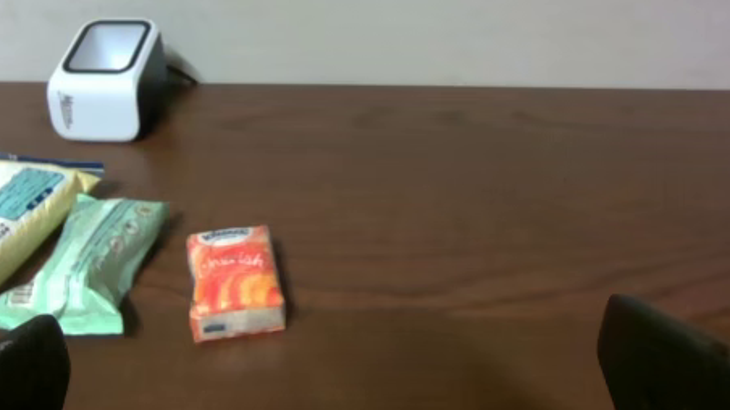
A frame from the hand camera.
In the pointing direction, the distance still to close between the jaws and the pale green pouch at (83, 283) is 0.16 meters.
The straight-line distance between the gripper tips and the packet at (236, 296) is 0.20 meters.
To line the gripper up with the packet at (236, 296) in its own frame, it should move 0.05 meters left and 0.12 meters down.
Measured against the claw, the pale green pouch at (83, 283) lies left.
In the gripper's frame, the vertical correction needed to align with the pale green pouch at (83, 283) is 0.11 meters down.
